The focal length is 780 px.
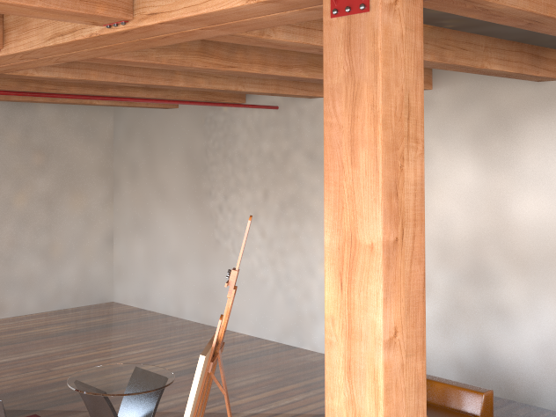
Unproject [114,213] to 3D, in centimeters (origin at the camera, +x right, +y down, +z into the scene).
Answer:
(-270, 8, 1282)

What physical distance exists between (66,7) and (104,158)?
9227mm

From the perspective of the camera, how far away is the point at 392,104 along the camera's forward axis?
3039 millimetres

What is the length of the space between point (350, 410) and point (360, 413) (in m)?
0.05

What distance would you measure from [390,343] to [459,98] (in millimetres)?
5605

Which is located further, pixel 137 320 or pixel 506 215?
pixel 137 320

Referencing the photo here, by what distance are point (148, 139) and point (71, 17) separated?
836 cm

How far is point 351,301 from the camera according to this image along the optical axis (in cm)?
314

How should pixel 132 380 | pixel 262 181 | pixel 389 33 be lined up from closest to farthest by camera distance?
pixel 389 33 < pixel 132 380 < pixel 262 181

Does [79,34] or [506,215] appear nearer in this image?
[79,34]

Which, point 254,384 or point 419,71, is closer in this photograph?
point 419,71

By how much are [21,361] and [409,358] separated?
23.3 ft

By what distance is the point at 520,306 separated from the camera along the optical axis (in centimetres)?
792

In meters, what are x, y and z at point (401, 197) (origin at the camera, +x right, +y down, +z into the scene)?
(0.48, -0.05, 3.10)

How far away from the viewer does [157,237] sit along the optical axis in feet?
39.5

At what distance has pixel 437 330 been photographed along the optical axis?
339 inches

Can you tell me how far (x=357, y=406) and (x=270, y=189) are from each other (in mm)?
7178

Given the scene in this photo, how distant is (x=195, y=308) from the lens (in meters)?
11.4

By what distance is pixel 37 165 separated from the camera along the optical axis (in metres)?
11.8

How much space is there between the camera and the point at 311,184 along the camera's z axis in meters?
9.74

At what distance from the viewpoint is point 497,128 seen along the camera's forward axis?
796cm

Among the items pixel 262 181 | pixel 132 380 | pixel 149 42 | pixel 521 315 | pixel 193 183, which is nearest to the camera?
pixel 149 42

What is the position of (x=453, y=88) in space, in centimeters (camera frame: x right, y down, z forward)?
(185, -127, 827)
